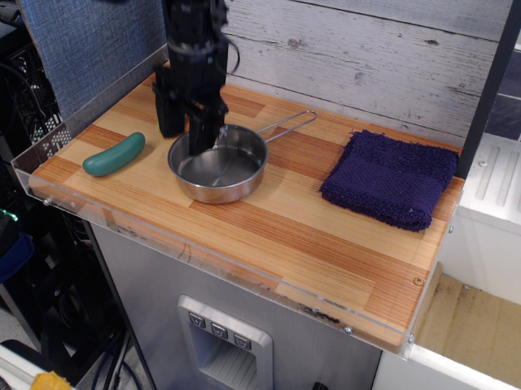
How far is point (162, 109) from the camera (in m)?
0.486
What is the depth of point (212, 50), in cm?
44.3
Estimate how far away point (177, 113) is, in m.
0.503
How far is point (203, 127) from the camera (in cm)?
45.8
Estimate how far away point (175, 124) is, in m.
0.510
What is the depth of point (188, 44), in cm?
42.7
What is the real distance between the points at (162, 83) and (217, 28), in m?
0.087
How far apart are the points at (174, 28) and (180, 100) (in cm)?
7.4
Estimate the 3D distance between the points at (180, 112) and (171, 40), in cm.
9.2
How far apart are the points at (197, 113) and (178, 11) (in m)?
0.089
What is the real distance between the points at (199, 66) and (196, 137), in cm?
6.5
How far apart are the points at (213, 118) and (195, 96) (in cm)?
2.6
